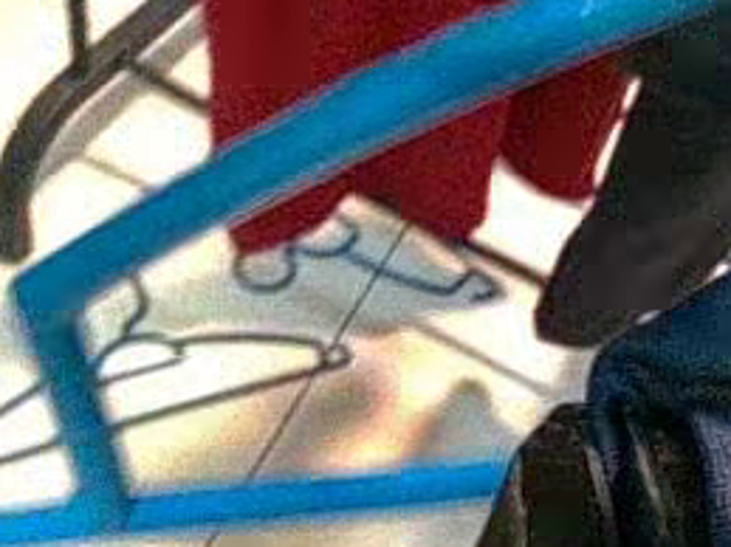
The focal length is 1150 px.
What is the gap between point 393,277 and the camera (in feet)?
3.191

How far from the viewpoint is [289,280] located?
95.8cm

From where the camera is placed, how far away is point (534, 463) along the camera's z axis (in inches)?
3.38

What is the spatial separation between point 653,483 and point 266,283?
87.8 cm

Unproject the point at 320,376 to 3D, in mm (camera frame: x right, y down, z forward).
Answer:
(-34, 81, 903)

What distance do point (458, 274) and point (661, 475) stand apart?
904 mm

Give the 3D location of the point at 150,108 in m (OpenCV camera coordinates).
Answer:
(-0.188, -0.146, 1.044)

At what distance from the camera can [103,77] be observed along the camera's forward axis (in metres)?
0.915

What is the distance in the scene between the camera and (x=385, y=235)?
100.1 centimetres

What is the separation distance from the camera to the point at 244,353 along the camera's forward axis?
35.71 inches

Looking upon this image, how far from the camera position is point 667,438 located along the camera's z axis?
84 millimetres

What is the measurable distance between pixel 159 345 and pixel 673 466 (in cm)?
84.0

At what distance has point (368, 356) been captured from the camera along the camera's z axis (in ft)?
3.017

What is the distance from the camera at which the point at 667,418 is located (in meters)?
0.086

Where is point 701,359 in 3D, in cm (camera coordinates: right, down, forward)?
(2.8, 0.7, 9.4)
